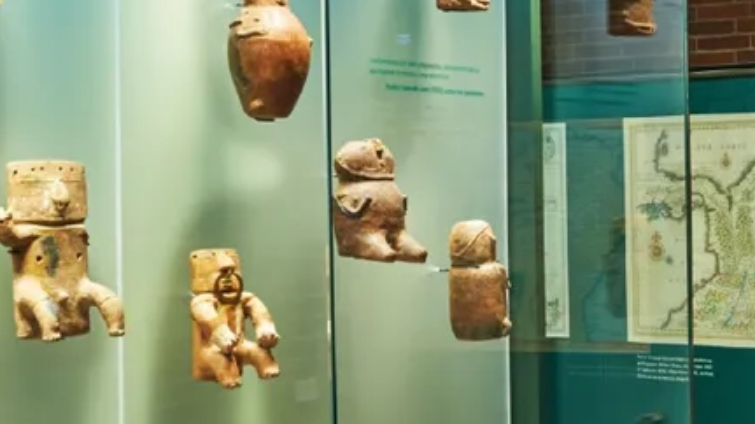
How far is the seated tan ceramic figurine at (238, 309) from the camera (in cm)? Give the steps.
Opposite edges: (230, 248), (235, 388)
True span ≈ 27.6 cm
Span in the image = sqrt((235 - 230)^2 + (388 - 248)^2) = 140 px
Focal length ≈ 1580 px
Depth = focal length * true span / span in the image = 1580 * 27.6 / 140 = 311.5 cm
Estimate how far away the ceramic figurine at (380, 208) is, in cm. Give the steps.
Opposite edges: (363, 139), (384, 262)
True span ≈ 26.4 cm
Span in the image = sqrt((384 - 363)^2 + (262 - 139)^2) = 125 px
Depth = focal length * true span / span in the image = 1580 * 26.4 / 125 = 333.7 cm
